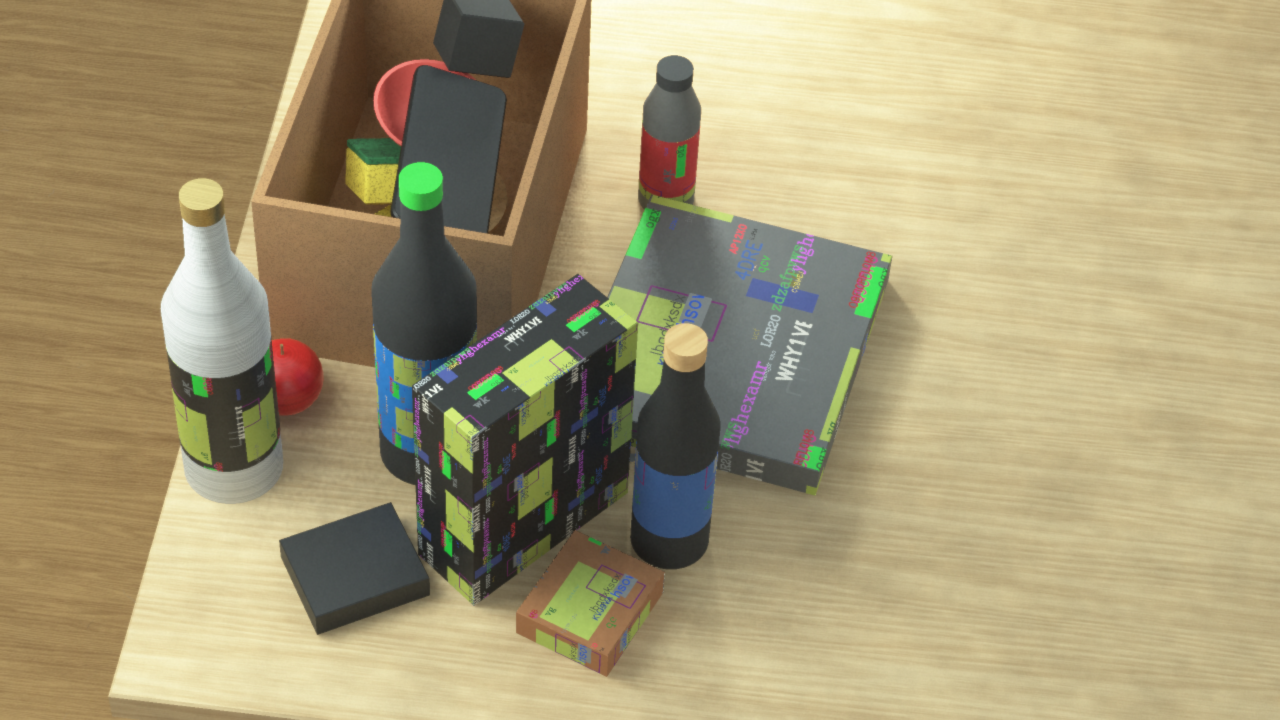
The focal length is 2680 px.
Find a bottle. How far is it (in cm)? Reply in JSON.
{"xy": [670, 134], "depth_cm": 217.5}
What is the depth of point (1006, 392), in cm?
214.2
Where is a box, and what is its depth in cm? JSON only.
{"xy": [757, 327], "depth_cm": 213.4}
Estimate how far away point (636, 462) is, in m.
1.954
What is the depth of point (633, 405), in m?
2.077
